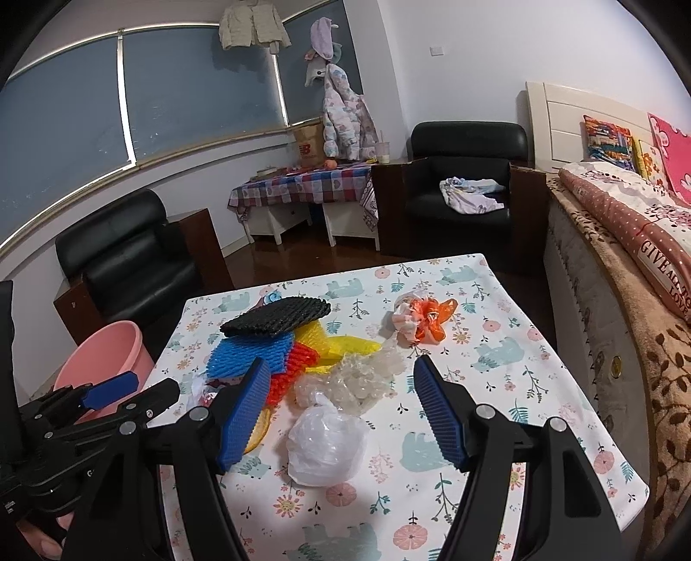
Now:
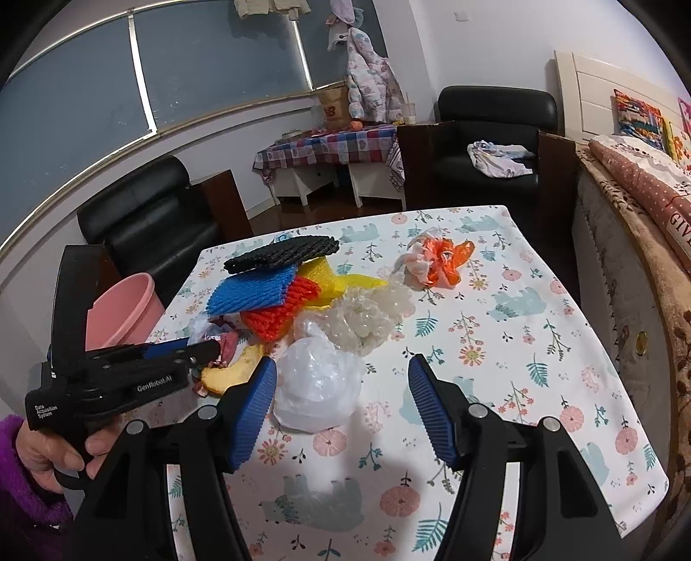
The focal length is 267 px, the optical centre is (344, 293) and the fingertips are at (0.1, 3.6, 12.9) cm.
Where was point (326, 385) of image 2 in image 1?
[340, 450]
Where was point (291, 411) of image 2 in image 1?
[307, 472]
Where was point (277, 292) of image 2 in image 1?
[279, 361]
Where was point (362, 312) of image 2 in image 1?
[360, 377]
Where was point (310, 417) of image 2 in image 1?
[325, 476]
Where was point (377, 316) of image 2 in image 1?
[375, 380]
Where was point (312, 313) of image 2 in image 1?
[312, 379]
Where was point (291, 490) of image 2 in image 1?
[312, 538]
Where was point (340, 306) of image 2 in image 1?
[339, 372]
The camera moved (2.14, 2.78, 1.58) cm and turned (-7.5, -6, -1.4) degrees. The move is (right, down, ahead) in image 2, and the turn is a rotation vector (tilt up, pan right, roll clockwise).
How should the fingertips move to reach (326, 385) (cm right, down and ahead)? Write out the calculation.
In image 1: (340, 450)
Lens distortion: noticeable, but triangulation still works here
With the camera's turn undone = (340, 450) rotated by (7.5, 6, 1.4) degrees = (364, 407)
Shift in x = 364 − 326 = 38 px
Pixels from centre = 364 − 344 = 20 px
Depth = (focal length × move right − pixels from centre × move ahead) ÷ shift = (267 × 2.14 − 20 × 1.58) ÷ 38 = (571.38 − 31.6) ÷ 38 = 539.78 ÷ 38 = 14.2 cm
Right of the camera ≈ -1.0 cm
Down from the camera ≈ 5.2 cm
From the fingertips = (right, down, depth) − fingertips = (-1.0, 5.2, 14.2) − (0.1, 3.6, 12.9) = (-1.1, 1.6, 1.3) cm
Between the fingers? maybe
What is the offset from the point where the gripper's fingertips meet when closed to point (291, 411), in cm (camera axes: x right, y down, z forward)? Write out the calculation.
In image 1: (307, 472)
Lens distortion: noticeable, but triangulation still works here
With the camera's turn undone = (307, 472) rotated by (7.5, 6, 1.4) degrees = (333, 423)
Shift in x = 333 − 291 = 42 px
Pixels from centre = 333 − 344 = -11 px
Depth = (focal length × move right − pixels from centre × move ahead) ÷ shift = (267 × 2.14 − (-11) × 1.58) ÷ 42 = (571.38 − (-17.38)) ÷ 42 = 588.76 ÷ 42 = 14.0 cm
Right of the camera ≈ -3.0 cm
Down from the camera ≈ 6.8 cm
From the fingertips = (right, down, depth) − fingertips = (-3.0, 6.8, 14.0) − (0.1, 3.6, 12.9) = (-3.1, 3.2, 1.1) cm
Between the fingers? no
